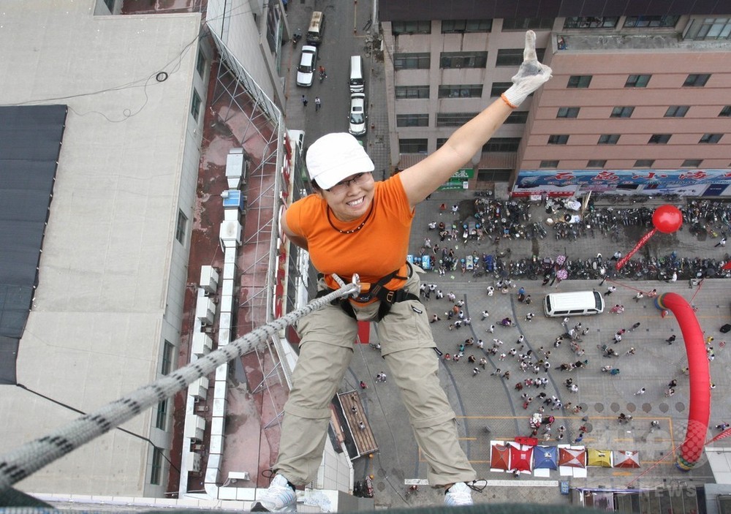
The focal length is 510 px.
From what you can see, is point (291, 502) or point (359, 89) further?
point (359, 89)

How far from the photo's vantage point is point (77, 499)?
17062 mm

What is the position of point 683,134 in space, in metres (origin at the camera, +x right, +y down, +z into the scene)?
(18.38, -7.06, 29.39)

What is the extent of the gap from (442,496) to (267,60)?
2984 cm

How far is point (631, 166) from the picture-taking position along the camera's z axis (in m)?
32.6

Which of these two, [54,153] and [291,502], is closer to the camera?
[291,502]

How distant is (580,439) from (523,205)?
16028mm

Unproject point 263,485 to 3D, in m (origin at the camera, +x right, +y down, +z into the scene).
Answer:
(-4.09, 9.18, 20.38)

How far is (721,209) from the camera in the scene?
116ft

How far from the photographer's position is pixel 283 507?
29.7ft

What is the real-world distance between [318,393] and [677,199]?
117 feet

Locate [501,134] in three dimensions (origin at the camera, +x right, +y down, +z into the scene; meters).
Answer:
(8.72, -7.81, 32.50)

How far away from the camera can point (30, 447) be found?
3777 mm

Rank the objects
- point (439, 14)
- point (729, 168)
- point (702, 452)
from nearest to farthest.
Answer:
point (439, 14) < point (702, 452) < point (729, 168)

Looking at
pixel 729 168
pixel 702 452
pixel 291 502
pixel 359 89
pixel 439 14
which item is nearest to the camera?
pixel 291 502

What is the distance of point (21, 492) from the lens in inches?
146

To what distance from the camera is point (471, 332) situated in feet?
109

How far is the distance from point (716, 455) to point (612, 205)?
55.8 feet

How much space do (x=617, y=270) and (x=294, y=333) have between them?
22.1m

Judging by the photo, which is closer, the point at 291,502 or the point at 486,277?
the point at 291,502

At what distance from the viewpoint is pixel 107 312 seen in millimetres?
21156

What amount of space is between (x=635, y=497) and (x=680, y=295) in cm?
1326

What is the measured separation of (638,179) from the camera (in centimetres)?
3419
